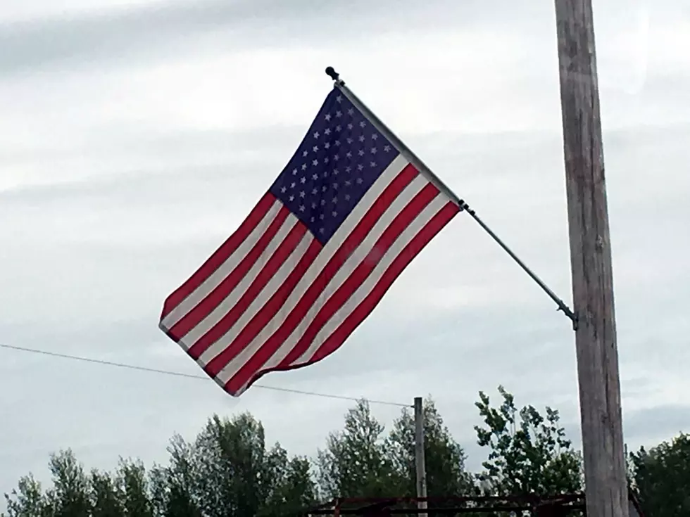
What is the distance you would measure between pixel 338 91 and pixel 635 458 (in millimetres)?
64514

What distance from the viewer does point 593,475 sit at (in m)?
7.80

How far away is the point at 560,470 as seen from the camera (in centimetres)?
5484

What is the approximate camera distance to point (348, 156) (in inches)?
366

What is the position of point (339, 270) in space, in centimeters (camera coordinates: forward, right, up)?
(916, -3, -8)

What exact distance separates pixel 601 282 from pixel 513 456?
50968mm

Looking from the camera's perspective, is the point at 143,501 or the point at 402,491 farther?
the point at 143,501

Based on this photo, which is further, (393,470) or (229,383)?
(393,470)

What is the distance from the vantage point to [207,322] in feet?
31.6

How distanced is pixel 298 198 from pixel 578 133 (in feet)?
7.07

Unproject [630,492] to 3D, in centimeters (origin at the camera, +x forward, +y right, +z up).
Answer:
(1081, 216, -177)

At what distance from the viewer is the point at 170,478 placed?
75.9 meters

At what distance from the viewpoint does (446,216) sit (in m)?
8.91

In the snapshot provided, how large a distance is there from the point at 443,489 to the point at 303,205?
53954 mm

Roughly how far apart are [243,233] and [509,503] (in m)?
15.5

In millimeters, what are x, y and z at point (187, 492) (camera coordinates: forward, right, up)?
(74875, -8247, -12251)

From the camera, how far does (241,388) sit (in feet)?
30.6

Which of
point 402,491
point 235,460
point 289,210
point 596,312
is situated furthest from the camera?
point 235,460

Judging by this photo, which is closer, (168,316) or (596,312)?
(596,312)

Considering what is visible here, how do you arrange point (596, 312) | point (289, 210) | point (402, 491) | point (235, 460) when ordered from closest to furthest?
point (596, 312)
point (289, 210)
point (402, 491)
point (235, 460)

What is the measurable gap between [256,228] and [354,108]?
1.07 metres

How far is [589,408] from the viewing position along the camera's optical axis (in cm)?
782

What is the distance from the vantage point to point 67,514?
246 feet
